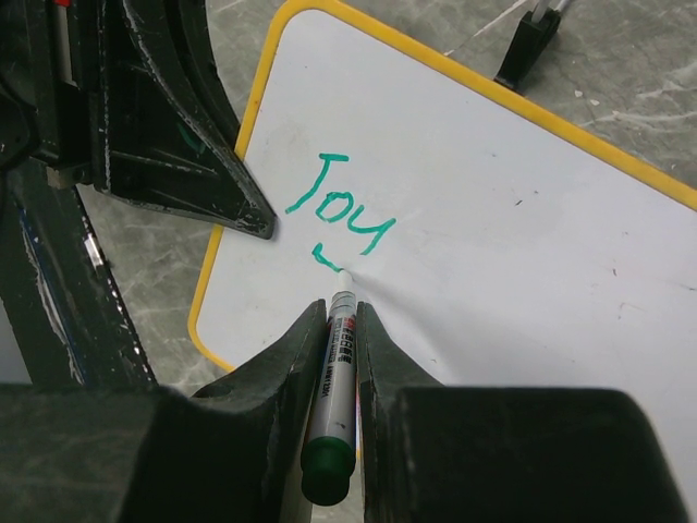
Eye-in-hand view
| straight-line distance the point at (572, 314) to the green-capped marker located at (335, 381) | 5 inches |
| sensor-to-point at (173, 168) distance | 8 inches |
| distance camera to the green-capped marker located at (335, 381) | 4 inches |
